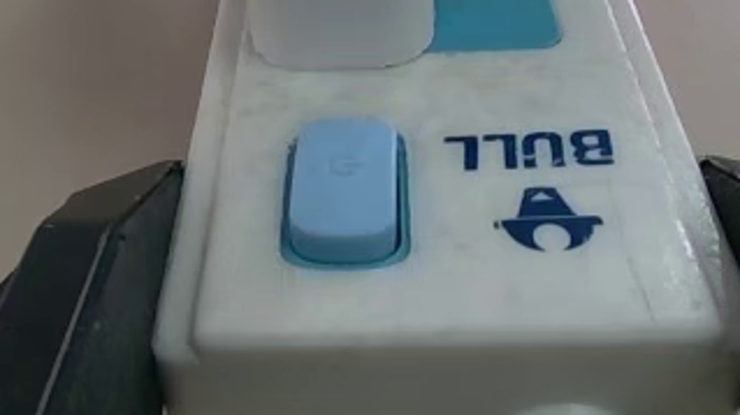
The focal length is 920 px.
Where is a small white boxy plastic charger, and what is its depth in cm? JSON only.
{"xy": [453, 295], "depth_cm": 8.7}
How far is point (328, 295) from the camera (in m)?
0.087
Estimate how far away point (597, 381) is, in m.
0.086
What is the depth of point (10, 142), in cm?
15.1
